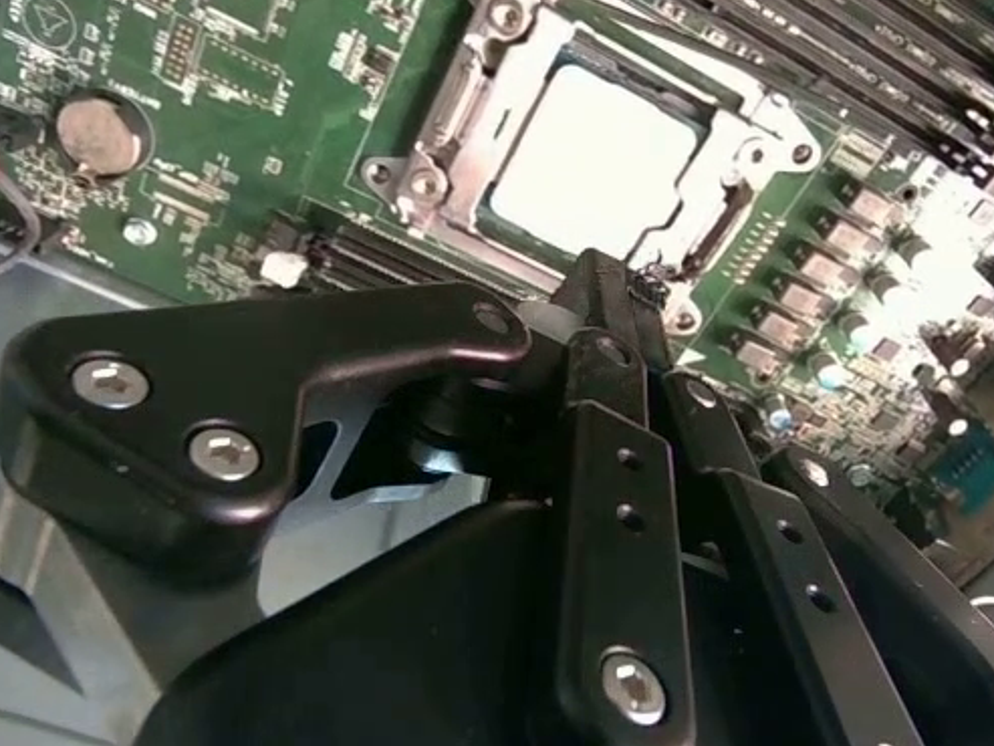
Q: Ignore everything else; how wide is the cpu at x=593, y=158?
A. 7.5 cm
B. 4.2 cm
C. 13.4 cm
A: B.
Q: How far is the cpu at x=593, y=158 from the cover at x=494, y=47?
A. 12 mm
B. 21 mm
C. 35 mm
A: C.
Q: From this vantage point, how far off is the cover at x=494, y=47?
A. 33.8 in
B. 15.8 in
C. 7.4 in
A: C.
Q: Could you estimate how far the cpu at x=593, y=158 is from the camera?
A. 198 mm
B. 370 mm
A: A.
